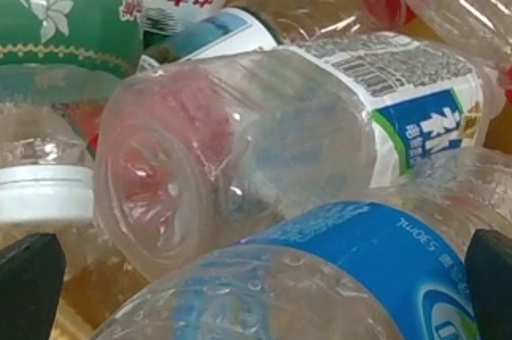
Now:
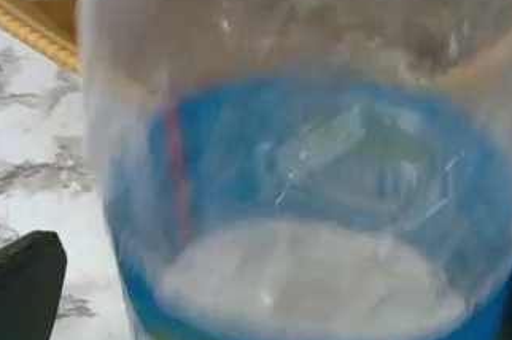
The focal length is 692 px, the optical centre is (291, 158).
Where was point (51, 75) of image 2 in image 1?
out of view
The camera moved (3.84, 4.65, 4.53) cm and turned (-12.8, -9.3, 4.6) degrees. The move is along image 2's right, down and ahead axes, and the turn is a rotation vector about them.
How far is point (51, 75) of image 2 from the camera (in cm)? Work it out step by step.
Match in image 1: out of view, so can't triangulate
Depth by eye ≈ 48.6 cm
